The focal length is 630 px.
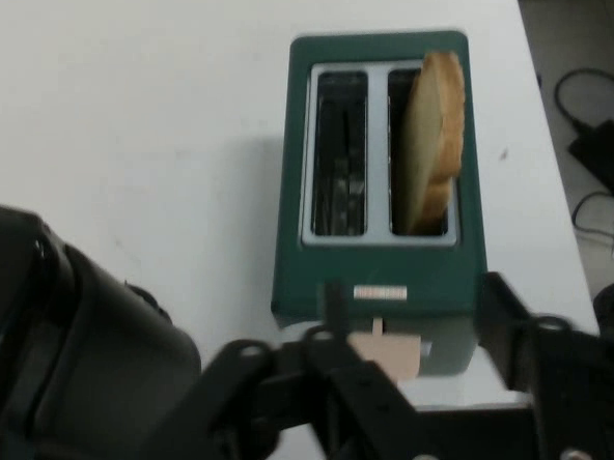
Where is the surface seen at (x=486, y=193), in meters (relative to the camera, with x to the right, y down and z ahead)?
(0.164, -0.034, 0.575)

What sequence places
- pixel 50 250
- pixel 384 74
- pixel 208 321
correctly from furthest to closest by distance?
pixel 208 321 → pixel 384 74 → pixel 50 250

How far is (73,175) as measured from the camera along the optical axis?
2.060 feet

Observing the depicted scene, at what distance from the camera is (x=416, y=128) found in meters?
0.411

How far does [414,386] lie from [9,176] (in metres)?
0.445

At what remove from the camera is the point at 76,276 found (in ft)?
1.133

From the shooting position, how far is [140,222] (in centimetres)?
59.3

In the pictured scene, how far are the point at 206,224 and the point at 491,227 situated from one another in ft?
0.846

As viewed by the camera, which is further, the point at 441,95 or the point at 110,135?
the point at 110,135

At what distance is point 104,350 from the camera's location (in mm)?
358

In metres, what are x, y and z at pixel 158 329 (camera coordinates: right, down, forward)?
(-0.101, 0.068, 0.426)

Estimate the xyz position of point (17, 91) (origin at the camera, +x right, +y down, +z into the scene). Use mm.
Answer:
(-316, -151, 692)

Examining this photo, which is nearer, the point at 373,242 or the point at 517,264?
the point at 373,242

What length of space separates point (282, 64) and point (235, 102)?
0.222ft

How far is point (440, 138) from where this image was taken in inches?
13.83

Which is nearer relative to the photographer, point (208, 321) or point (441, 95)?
point (441, 95)

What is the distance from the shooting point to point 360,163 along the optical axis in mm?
506

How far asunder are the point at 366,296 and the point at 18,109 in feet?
1.634

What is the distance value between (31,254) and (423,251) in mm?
211

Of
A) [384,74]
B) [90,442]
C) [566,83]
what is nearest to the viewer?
[90,442]

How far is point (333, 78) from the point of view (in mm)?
448

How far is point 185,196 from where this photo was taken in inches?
23.72

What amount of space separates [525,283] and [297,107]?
24.8 cm
